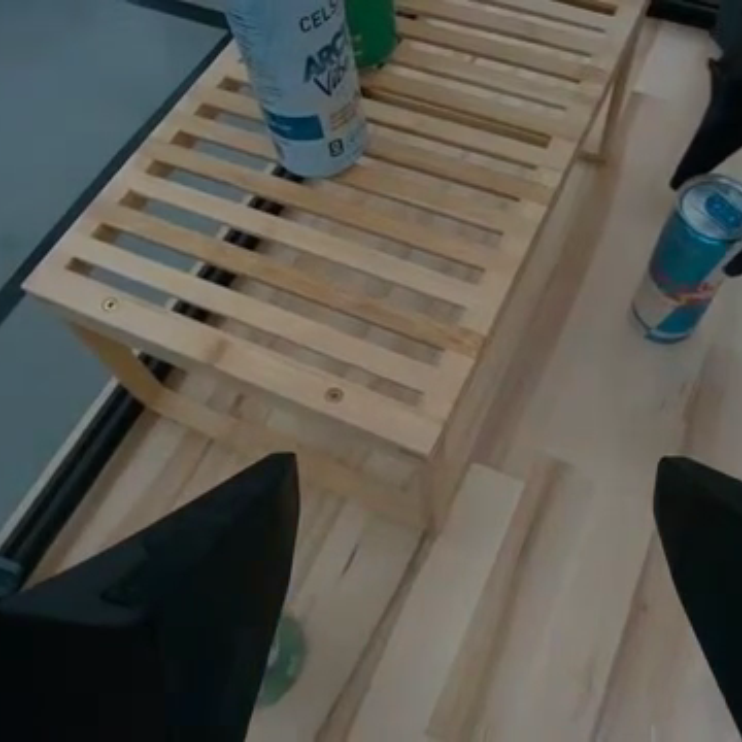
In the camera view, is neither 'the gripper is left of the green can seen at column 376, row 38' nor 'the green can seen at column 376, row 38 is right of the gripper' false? No
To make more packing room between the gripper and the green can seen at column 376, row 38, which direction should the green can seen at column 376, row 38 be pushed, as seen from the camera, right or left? Left
